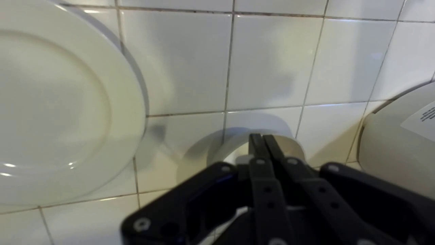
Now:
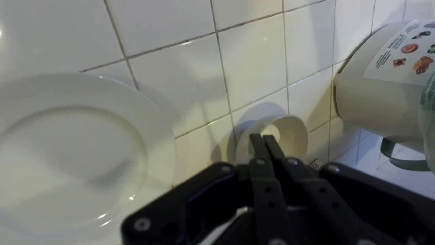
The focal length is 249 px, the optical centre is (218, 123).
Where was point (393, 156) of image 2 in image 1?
hidden
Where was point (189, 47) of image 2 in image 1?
[195, 19]
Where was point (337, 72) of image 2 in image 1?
[372, 112]
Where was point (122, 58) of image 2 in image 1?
[113, 5]
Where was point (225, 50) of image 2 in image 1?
[238, 38]
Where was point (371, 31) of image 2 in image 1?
[432, 79]
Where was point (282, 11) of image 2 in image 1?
[323, 15]
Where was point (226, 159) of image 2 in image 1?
[206, 160]
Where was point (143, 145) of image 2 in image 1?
[109, 109]
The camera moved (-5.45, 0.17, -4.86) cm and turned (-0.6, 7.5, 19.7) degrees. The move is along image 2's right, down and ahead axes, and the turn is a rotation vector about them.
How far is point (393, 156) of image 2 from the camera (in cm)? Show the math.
Match in image 1: hidden, so can't triangulate
Estimated depth ≈ 49.1 cm
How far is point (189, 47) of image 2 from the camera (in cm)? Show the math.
Match in image 1: (195, 19)
Lens distortion: small
Corrected for the turn = (195, 19) rotated by (0.6, -7.5, -19.7) degrees = (126, 33)
Disparity in x = 126 − 189 = -63 px
Pixels from centre = 126 − 218 = -92 px
Depth = (focal length × move right − pixels from centre × move ahead) / disparity = (249 × (-5.45) − (-92) × (-4.86)) / (-63) = (-1357.05 − 447.12) / (-63) = -1804.17 / (-63) = 28.6 cm
